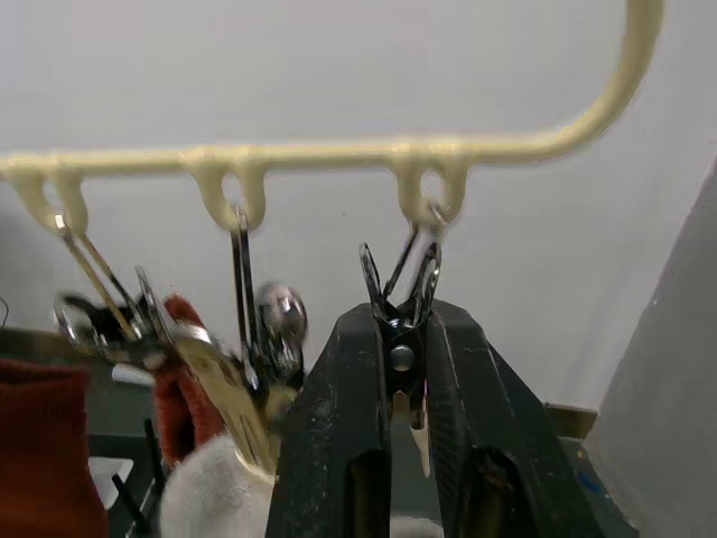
What's the depth to point <621, 91>? Answer: 3.5 in.
Find the real distance, not the image one, between point <42, 172> and point <646, 511>. Answer: 40.3 in.
From the viewpoint of this shot, is point <473, 371> under 5 in away? Reply YES or NO. Answer: YES.
distance camera point <42, 172> Answer: 4.2 in.
Give the 3D distance separating point <620, 360> and point <473, 371>. Answer: 40.4 in.
From the camera's viewpoint, is point <538, 402> closer in than point <646, 511>? Reply YES or NO. Answer: YES.
Depth estimate for point <620, 360>, please. Answer: 36.3 in.
